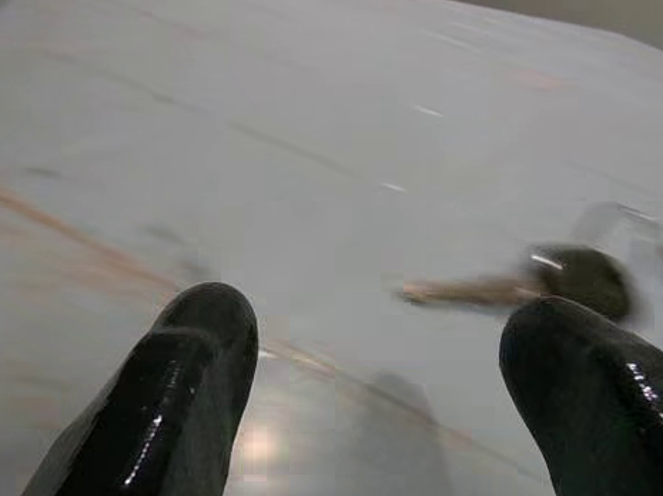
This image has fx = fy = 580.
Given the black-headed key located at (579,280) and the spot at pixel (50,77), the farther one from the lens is the spot at pixel (50,77).
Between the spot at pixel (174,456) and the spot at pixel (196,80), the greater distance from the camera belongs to the spot at pixel (196,80).
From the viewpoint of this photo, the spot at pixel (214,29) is 39 centimeters away.
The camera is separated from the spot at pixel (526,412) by 10 centimeters.
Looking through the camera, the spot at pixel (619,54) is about 74 centimeters away.
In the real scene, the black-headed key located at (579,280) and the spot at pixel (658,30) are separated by 90 centimeters, point to point.
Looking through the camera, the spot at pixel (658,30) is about 89 centimeters away.
